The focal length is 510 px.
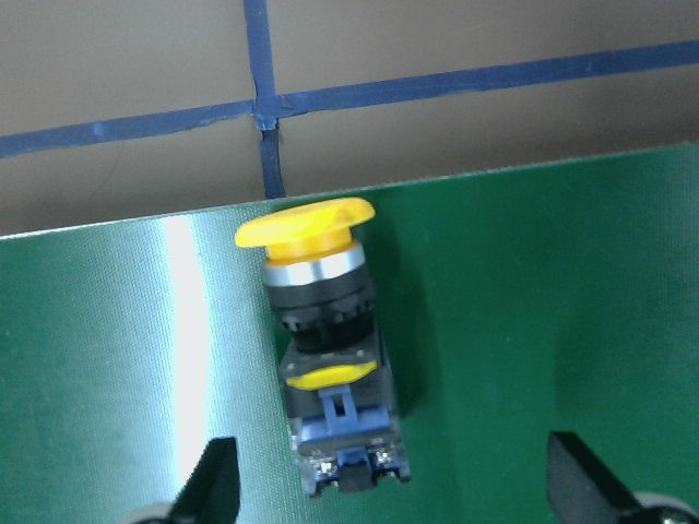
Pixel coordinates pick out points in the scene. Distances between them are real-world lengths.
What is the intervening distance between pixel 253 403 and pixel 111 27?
180mm

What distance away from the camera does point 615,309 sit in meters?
0.16

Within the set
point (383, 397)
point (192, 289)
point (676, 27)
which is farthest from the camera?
point (676, 27)

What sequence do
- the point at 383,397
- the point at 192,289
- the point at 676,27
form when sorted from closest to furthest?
the point at 383,397 < the point at 192,289 < the point at 676,27

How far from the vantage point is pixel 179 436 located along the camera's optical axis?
17.2 cm

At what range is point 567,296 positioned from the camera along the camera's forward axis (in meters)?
0.16

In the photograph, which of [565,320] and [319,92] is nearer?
[565,320]

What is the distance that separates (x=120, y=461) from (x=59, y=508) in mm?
29

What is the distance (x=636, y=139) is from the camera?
0.737 ft

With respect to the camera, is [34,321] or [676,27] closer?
[34,321]

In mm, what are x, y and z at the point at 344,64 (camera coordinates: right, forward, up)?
(-3, 227, 89)

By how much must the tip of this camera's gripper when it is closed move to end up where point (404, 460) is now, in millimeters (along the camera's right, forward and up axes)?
(4, -7, -2)

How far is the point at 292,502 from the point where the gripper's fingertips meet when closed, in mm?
41

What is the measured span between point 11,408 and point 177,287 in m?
0.07

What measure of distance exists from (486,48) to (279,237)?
0.474 ft

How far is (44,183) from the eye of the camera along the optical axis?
23.6 cm

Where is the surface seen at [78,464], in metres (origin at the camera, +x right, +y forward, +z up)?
(-0.094, 0.175, -0.069)

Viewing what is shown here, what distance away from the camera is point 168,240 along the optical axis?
0.543ft

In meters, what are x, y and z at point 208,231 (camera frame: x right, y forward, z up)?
(-0.046, 0.165, 0.010)

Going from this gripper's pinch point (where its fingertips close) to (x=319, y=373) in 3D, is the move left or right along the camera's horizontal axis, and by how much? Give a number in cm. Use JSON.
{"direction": "left", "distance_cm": 2.1}

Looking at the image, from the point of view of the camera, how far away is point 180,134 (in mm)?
233

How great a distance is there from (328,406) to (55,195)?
0.577ft

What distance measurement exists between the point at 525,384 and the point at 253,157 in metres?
0.15

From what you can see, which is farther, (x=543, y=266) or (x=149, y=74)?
(x=149, y=74)

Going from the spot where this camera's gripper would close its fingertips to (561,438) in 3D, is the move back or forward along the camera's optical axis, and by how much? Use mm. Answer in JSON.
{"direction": "back", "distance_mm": 22}

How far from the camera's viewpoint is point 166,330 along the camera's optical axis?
16.9cm

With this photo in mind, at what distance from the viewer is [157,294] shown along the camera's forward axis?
0.17 meters
